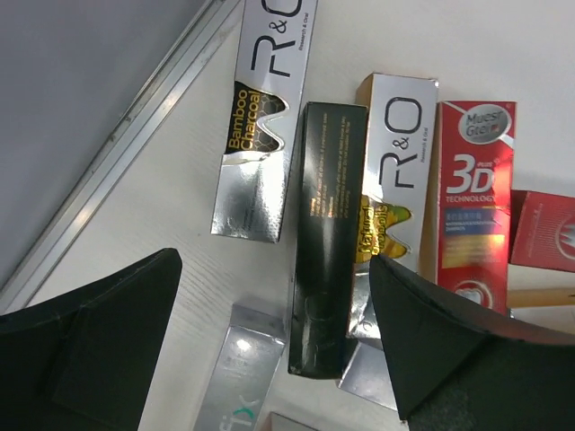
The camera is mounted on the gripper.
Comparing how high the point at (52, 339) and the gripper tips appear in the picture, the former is lower.
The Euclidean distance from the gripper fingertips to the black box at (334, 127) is 0.120 metres.
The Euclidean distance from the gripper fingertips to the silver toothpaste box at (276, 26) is 0.160 metres.
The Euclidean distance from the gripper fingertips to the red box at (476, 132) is 0.189 metres.
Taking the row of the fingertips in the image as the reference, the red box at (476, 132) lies above it.
